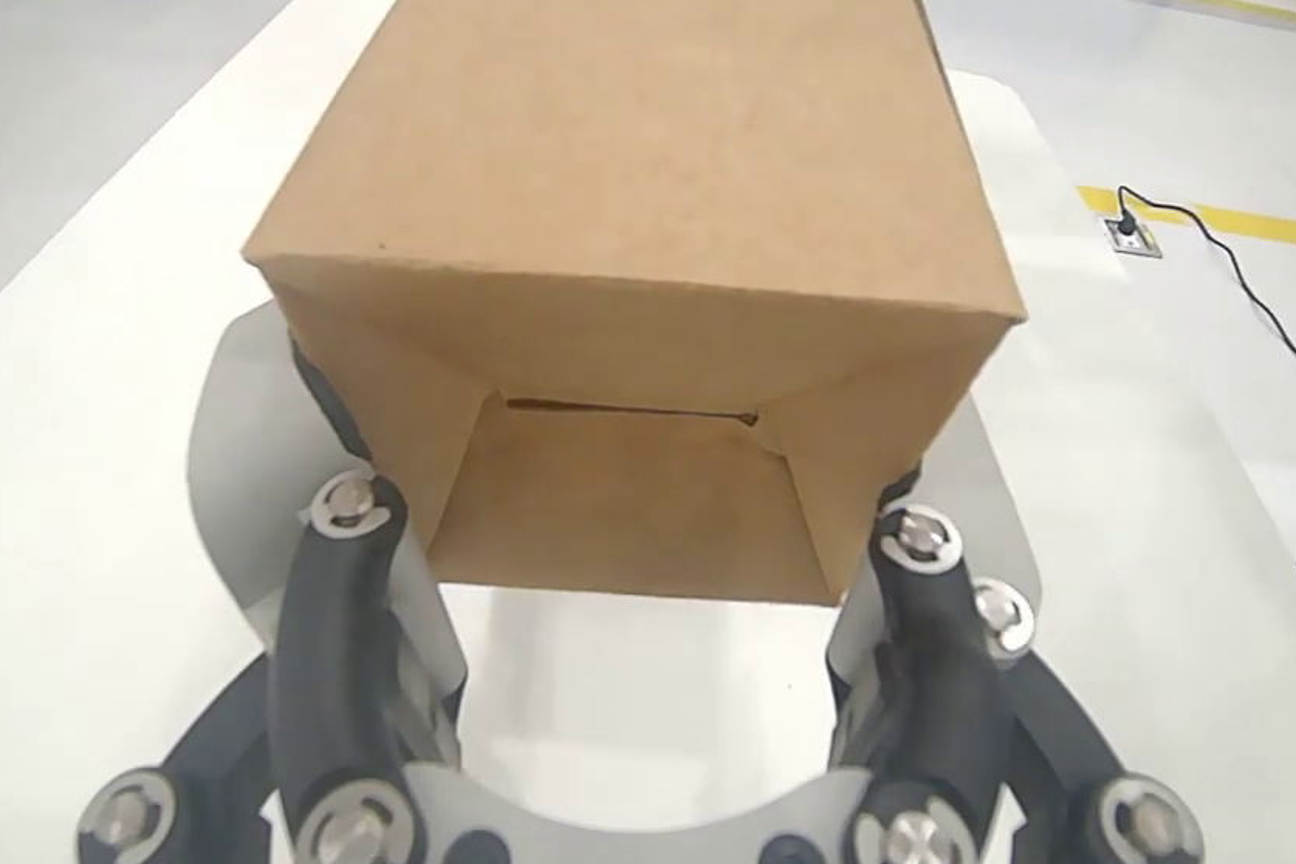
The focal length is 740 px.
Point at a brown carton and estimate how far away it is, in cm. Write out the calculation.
Position in the image: (638, 257)
Edges: (252, 239), (1015, 288)
Size in the image = √((1015 - 252)² + (288 - 239)²) = 765 px
Real size ≈ 8.0 cm
Distance from the camera = focal length · real size / size in the image = 740 · 8.0 / 765 = 7.7 cm
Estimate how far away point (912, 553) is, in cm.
8.8
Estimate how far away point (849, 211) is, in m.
0.08
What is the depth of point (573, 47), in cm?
10.0
